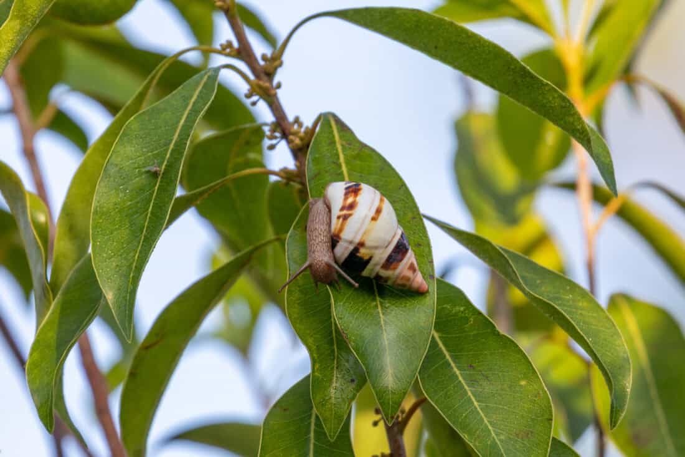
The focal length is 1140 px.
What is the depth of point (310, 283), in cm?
35.0
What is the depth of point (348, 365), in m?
0.335
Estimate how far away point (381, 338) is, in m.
0.325
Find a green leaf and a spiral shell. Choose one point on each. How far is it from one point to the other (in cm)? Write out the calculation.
Green leaf: pixel (483, 68), depth ≈ 37.0 cm
Spiral shell: pixel (370, 237), depth ≈ 34.4 cm
Offset across the image ≈ 6.6 cm
Depth offset = 37.0 − 34.4 = 2.6 cm
Distance = √(offset across the image² + depth offset²) = √(6.6² + 2.6²) = 7.1 cm
